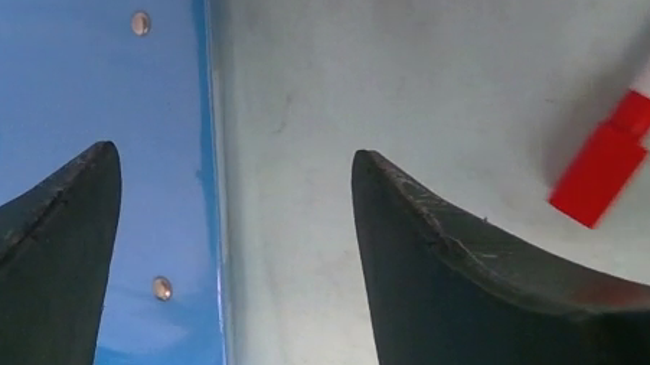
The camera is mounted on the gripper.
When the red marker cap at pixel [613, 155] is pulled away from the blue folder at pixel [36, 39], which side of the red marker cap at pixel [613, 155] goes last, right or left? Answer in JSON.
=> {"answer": "left"}
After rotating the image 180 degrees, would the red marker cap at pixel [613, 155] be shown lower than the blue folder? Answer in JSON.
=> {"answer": "no"}
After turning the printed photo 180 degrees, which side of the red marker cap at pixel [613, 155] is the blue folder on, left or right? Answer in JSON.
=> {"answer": "right"}
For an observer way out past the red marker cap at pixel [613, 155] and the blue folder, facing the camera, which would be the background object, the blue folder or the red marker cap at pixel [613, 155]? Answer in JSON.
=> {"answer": "the red marker cap"}
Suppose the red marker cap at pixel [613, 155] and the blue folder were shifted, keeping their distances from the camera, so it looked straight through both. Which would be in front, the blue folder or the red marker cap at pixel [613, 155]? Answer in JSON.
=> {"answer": "the red marker cap"}
